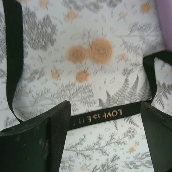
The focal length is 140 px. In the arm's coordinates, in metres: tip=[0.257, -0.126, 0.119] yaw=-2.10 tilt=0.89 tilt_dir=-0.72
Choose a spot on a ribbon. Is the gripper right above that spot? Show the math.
Ribbon: at (98, 116)
Spot straight below the gripper: (92, 96)
Offset right in the image ≈ 0.010 m
Offset up in the image ≈ -0.037 m
Image right, in the arm's axes = (cos(yaw), sin(yaw)) = (cos(-2.10), sin(-2.10)) = (-0.505, -0.863)
Image up, in the arm's axes = (-sin(yaw), cos(yaw)) = (0.863, -0.505)
Move = offset right × image right + offset up × image up = 0.010 × (-0.505, -0.863) + (-0.037) × (0.863, -0.505) = (-0.037, 0.010) m
Goal = tip + move = (0.257, -0.126) + (-0.037, 0.010) = (0.220, -0.116) m
Length of the move = √((-0.037)² + 0.010²) = 0.038 m
Lined up (within 0.02 m)? 0.038 ≥ 0.02, so no
